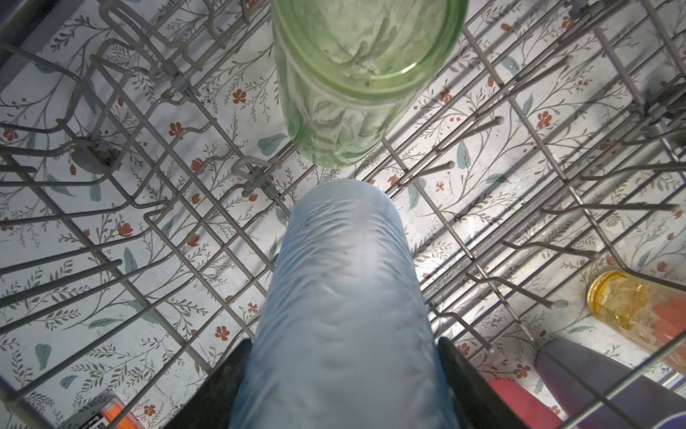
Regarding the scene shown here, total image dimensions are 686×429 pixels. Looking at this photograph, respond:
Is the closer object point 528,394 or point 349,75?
point 349,75

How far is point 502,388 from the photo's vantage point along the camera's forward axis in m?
0.265

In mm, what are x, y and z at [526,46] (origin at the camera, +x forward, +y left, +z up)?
(245, -186, 160)

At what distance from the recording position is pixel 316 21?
0.230 ft

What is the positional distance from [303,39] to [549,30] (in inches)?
12.10

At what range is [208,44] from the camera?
0.243 meters

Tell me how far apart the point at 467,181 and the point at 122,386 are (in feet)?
1.482

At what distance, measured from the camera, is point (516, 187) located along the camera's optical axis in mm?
260

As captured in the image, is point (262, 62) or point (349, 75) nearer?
point (349, 75)

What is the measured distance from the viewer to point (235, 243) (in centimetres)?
26.5

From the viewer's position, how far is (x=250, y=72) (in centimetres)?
24.7

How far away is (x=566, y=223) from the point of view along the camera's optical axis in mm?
264

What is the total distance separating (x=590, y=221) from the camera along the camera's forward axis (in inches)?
8.96

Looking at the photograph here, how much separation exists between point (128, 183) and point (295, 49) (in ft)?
0.940

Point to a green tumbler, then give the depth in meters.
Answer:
(363, 74), 0.074 meters

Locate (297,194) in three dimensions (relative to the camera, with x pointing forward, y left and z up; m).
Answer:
(0.260, 0.049, 0.020)

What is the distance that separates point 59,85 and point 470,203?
1.461ft

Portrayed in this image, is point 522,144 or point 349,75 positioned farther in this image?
point 522,144
